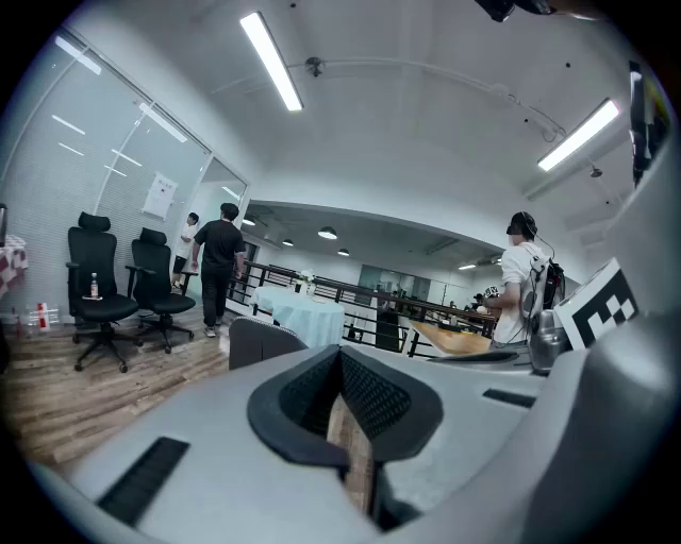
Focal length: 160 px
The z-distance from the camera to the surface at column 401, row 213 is 88.0 in.
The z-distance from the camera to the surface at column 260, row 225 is 192.8 in.
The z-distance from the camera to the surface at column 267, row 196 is 102.3 in.
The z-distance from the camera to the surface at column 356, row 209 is 91.9 in.
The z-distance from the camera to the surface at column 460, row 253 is 183.2 in.
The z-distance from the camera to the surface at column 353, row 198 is 93.2 in.
